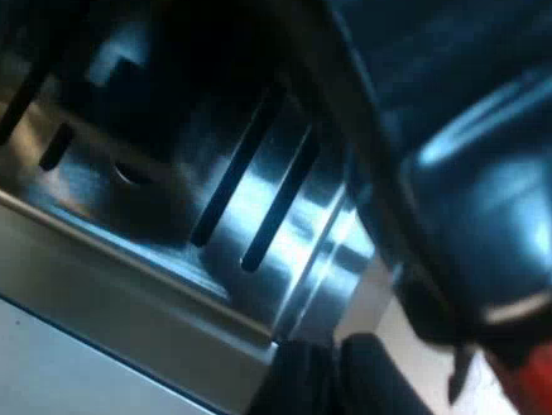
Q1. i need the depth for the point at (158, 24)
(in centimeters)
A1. 22.0 cm

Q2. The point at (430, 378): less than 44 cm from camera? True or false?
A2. true

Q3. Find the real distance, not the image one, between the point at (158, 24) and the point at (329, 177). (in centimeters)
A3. 6.6 cm

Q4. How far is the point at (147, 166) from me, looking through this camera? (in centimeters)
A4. 21.1 cm

